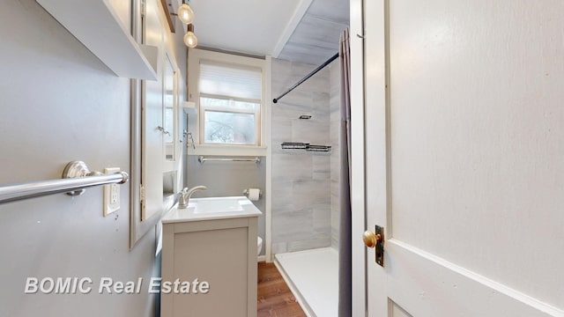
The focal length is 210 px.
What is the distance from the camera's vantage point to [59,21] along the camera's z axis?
43 cm

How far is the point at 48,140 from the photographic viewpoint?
1.38 ft

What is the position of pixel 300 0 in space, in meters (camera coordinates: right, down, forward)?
(0.16, -1.38, 1.80)

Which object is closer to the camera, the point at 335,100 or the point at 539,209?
the point at 539,209

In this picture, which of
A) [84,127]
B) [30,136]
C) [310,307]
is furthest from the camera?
[310,307]

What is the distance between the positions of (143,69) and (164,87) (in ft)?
2.36

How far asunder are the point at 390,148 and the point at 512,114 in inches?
12.1

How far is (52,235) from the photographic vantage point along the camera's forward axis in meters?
0.43

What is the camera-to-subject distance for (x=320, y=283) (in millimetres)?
2045

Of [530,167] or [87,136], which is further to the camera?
[87,136]

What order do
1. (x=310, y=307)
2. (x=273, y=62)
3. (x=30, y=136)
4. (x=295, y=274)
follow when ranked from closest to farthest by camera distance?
(x=30, y=136) → (x=310, y=307) → (x=295, y=274) → (x=273, y=62)

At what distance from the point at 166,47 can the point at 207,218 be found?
3.80 ft

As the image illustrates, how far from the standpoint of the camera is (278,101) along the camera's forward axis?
269 centimetres

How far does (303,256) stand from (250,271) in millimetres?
1466

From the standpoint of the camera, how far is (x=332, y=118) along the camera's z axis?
9.44 feet

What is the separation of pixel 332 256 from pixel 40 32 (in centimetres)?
292

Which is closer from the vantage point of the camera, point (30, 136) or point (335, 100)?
point (30, 136)

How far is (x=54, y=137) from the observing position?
44 cm

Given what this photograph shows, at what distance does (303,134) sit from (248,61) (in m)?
1.18

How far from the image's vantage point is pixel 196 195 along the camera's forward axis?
2414 millimetres

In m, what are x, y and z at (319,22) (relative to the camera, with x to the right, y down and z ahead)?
(0.37, -1.34, 2.03)

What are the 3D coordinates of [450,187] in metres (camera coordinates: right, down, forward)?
(0.43, 0.08, 0.53)

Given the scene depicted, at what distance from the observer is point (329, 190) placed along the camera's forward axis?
289 cm
